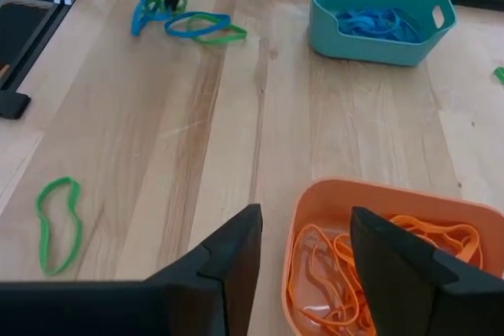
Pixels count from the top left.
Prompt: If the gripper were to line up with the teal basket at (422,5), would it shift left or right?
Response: Right.

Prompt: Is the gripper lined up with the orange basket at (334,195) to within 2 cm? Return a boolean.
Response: False

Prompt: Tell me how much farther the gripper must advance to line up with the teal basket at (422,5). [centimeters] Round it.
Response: ~32 cm.

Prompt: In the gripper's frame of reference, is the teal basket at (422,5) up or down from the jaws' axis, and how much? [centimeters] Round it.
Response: Up: 11 cm.

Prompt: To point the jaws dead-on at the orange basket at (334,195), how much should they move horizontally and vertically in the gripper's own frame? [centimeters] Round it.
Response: Right: 3 cm and down: 4 cm.

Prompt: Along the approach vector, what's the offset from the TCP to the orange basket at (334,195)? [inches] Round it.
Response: ~4 in.

